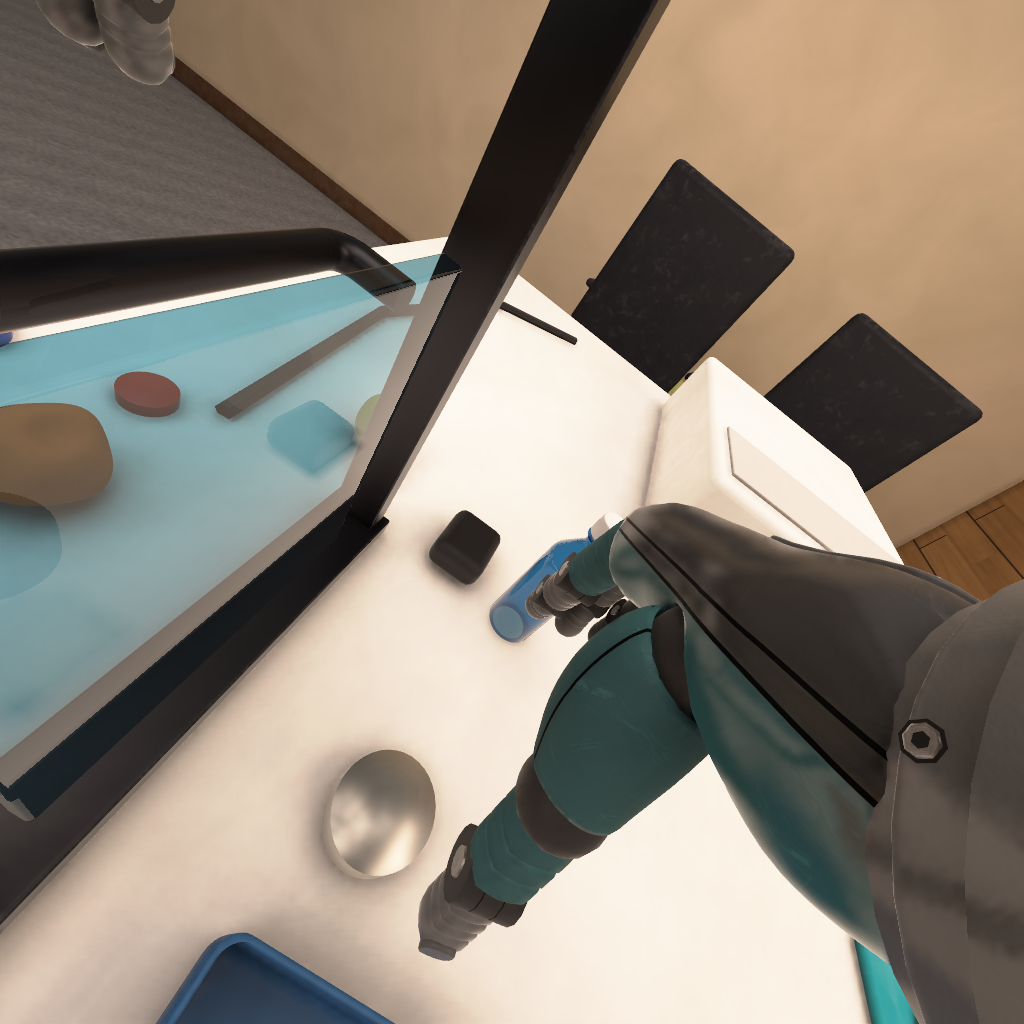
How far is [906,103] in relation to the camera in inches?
66.67

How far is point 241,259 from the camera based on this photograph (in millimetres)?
148

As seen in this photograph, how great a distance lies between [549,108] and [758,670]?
228mm

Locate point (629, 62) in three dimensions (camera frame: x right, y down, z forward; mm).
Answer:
(46, -178, 180)

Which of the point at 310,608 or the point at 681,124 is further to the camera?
the point at 681,124

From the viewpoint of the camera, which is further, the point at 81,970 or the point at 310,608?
the point at 310,608

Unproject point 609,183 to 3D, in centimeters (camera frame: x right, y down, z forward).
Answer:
(45.3, -152.7, 211.3)

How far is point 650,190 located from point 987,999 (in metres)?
2.609

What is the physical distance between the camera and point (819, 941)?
0.370 m

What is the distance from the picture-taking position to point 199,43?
2356 millimetres

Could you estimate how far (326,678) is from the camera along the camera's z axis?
29.8cm

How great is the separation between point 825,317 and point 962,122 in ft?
2.356

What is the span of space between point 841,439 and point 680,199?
0.954m

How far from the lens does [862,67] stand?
1.682 m

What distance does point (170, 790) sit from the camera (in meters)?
0.228

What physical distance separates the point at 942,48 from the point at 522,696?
2.638 metres

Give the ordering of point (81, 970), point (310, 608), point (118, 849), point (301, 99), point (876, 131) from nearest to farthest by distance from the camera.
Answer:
point (81, 970)
point (118, 849)
point (310, 608)
point (876, 131)
point (301, 99)

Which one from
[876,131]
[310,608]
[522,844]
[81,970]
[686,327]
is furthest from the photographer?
[876,131]

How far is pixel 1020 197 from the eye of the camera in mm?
1726

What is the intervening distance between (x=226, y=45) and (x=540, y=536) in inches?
132.53

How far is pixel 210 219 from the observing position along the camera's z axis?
1840mm

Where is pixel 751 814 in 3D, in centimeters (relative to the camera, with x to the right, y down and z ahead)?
(3.3, 4.1, 6.2)

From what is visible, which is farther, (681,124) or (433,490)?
(681,124)
